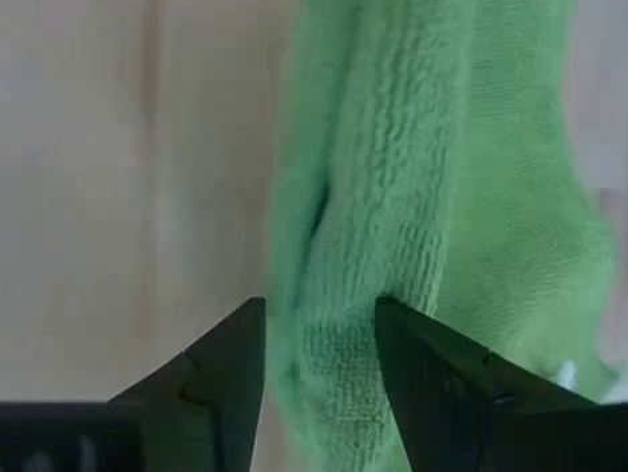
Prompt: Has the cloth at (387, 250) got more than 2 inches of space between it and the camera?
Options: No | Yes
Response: Yes

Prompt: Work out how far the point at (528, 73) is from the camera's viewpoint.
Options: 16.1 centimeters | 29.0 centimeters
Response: 16.1 centimeters

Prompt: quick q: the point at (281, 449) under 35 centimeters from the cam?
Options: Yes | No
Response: Yes

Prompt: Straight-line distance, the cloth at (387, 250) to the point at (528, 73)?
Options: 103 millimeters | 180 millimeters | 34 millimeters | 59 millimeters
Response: 103 millimeters

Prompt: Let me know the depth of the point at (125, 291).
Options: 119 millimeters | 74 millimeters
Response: 119 millimeters

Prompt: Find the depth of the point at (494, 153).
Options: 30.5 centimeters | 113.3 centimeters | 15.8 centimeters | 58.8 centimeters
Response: 15.8 centimeters

